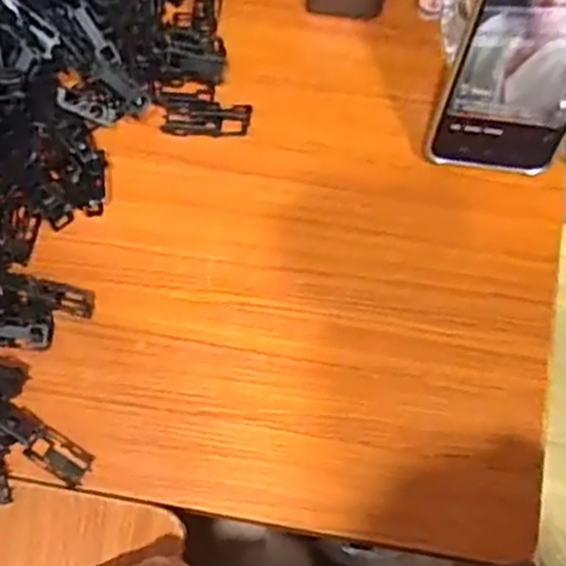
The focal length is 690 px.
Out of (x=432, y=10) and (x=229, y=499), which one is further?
(x=432, y=10)

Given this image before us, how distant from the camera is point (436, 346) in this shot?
44.8cm

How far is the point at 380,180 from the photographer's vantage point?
487 mm

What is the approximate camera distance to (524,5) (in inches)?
16.51

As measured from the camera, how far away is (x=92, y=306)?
1.411 ft

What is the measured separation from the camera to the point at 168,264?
453 millimetres

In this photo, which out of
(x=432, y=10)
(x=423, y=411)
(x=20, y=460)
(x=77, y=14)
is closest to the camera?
(x=20, y=460)

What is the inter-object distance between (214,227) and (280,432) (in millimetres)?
143

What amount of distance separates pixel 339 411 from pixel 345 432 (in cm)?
1.3

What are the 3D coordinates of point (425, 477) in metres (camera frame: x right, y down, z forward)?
(0.084, 0.117, 0.407)

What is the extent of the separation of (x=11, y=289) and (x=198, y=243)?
4.89 inches

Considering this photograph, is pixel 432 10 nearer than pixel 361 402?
No

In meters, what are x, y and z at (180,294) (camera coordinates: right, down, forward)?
(-0.067, 0.009, 0.441)

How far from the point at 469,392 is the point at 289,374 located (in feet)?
0.36

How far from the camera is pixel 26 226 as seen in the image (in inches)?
17.46

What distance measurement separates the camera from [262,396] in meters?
0.42

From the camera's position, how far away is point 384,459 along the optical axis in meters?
0.41

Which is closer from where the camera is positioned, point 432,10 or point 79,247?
point 79,247

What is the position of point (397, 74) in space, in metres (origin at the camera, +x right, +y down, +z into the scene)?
(0.075, -0.138, 0.522)

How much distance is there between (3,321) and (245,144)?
20.0 centimetres

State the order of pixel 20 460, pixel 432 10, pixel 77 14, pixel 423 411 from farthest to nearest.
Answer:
pixel 432 10
pixel 77 14
pixel 423 411
pixel 20 460

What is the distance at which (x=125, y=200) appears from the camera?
0.46m

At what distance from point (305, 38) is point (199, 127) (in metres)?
0.11
